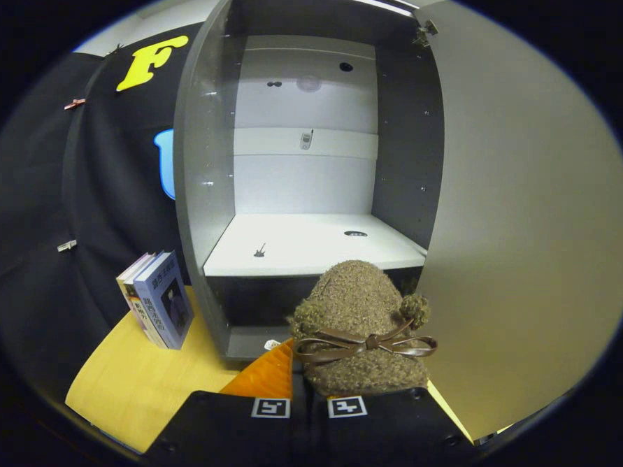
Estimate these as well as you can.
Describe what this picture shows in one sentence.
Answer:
A gripper holds a fuzzy brown item tied with a shiny brown bow in front of an open grey cabinet, with a few books standing on a yellow surface to the left and black fabric behind.
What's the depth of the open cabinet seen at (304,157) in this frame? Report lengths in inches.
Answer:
20.0 inches
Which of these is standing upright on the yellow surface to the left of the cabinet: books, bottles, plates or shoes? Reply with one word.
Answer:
Books
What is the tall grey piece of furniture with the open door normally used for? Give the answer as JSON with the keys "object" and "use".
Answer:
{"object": "cabinet", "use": "storing things"}
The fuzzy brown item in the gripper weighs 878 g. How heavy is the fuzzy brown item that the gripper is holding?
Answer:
It weighs 878 g.
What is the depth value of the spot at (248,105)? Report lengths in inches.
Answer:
17.3 inches
